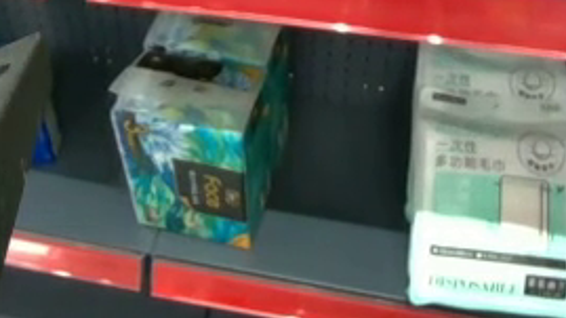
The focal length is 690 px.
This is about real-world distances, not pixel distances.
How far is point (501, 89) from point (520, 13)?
358 millimetres

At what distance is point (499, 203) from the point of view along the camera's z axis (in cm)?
71.1

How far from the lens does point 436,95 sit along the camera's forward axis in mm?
771

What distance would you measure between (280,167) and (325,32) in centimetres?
17.0

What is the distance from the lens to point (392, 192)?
0.809 meters

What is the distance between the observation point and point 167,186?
694 millimetres

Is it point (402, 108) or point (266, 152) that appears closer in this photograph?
point (266, 152)

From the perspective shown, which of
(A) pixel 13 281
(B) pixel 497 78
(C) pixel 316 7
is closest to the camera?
(C) pixel 316 7

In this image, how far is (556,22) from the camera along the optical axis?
16.98 inches

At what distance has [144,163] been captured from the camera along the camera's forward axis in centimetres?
67.5

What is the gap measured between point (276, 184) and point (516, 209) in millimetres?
263

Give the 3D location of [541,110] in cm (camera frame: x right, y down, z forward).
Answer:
(28.4, -5.4, 76.6)

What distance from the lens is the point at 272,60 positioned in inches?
27.75

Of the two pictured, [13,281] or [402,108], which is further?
[13,281]

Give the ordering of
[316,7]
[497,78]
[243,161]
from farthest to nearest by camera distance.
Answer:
1. [497,78]
2. [243,161]
3. [316,7]

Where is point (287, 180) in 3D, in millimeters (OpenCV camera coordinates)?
(5, 23, 814)

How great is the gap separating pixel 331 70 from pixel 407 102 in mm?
103

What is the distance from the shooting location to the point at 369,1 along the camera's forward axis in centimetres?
44.2

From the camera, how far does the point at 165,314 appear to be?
3.475 feet

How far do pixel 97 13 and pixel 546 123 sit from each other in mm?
536

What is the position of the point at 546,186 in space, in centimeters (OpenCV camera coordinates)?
(26.8, 2.7, 71.7)

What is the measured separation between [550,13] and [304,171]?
433 mm

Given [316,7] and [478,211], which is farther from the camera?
[478,211]
